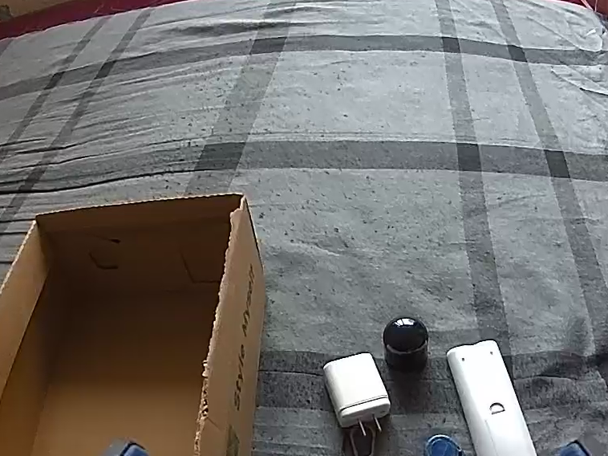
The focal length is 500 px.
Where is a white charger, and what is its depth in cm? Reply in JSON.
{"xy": [355, 388], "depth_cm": 38.6}
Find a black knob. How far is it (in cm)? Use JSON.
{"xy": [405, 342], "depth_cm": 39.8}
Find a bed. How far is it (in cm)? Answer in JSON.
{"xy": [447, 145], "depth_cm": 59.1}
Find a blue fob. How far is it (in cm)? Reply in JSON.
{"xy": [445, 452], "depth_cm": 37.0}
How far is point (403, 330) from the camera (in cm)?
40.2
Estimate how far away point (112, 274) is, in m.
0.448
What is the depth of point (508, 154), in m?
0.582
